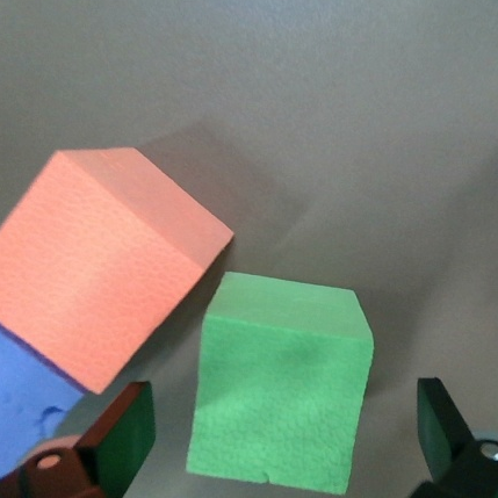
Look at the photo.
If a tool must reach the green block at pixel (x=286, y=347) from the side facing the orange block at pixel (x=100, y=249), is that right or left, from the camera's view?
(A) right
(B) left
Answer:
(B) left
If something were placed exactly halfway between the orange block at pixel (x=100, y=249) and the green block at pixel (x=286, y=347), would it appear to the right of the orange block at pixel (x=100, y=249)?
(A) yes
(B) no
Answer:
(A) yes
